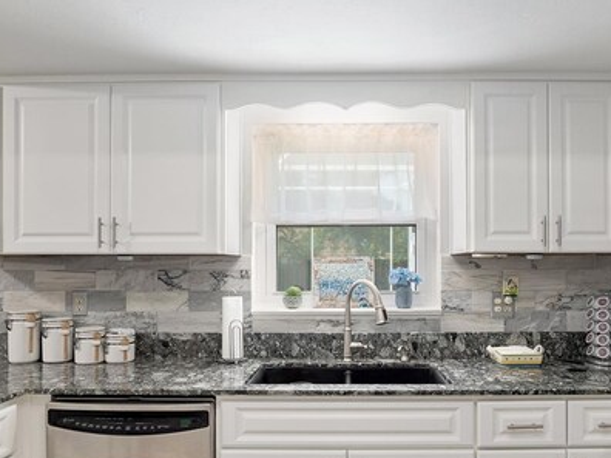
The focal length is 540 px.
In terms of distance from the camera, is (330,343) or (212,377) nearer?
(212,377)

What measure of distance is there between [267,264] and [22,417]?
1.27 metres

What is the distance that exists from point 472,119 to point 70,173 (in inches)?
69.3

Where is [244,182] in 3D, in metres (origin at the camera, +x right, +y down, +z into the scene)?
(-0.30, -0.23, 2.77)

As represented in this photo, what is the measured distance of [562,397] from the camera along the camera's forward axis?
6.10 feet

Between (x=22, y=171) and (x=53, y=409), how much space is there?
41.6 inches

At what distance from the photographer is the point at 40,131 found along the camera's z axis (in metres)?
2.47

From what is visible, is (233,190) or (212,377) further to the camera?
(233,190)

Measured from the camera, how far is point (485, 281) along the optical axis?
2.57 metres

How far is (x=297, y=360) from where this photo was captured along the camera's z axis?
8.32 ft

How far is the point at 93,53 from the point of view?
2256mm

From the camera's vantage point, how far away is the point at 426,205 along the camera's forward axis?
265 cm

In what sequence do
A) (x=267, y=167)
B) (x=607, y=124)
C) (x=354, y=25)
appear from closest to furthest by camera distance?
1. (x=354, y=25)
2. (x=607, y=124)
3. (x=267, y=167)

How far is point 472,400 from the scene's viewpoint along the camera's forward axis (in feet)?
6.22

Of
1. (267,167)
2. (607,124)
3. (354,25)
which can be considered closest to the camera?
(354,25)

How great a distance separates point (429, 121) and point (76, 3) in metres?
1.60

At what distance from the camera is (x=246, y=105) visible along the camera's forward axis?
244 cm

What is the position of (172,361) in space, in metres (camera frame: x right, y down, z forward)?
(-0.61, 0.62, 2.52)

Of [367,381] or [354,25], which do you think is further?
[367,381]

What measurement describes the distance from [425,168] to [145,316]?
61.0 inches

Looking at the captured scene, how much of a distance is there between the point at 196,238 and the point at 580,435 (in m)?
1.71

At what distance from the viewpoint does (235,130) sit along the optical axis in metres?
2.60

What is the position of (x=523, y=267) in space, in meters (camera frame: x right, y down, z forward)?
(1.06, 0.19, 2.55)
